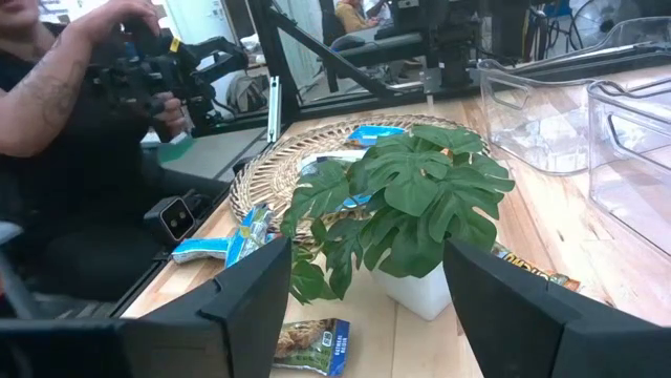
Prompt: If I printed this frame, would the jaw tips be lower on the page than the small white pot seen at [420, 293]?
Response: No.

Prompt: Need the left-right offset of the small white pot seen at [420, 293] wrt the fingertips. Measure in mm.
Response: My estimate is 51 millimeters right.

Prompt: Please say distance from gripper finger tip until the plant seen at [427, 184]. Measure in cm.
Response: I estimate 9.3 centimeters.

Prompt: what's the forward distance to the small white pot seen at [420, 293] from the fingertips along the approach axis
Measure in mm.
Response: 111 millimeters more.

